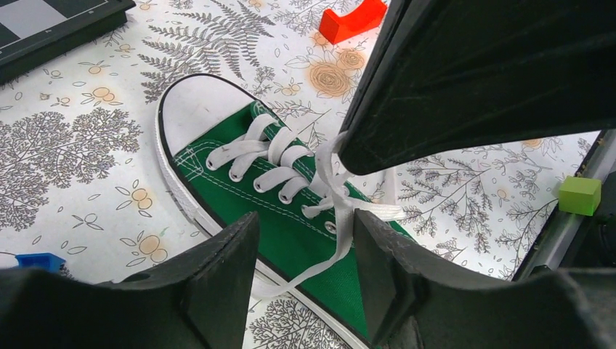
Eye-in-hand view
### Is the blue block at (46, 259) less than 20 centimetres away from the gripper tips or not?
Yes

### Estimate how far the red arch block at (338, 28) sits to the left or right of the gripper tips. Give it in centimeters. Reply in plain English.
Lining my fingers up with the red arch block at (338, 28) takes a sideways move of 3.2 centimetres to the right.

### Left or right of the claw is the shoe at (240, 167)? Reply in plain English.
The shoe at (240, 167) lies to the gripper's left.

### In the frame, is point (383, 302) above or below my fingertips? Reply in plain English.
Point (383, 302) appears below the fingertips in the frame.

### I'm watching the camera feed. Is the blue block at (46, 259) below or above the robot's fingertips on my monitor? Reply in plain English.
The blue block at (46, 259) appears below the robot's fingertips in the image.

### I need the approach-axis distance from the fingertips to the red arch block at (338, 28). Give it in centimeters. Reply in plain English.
Along the gripper's pointing direction, the red arch block at (338, 28) lies ahead of the fingertips by 23.7 centimetres.

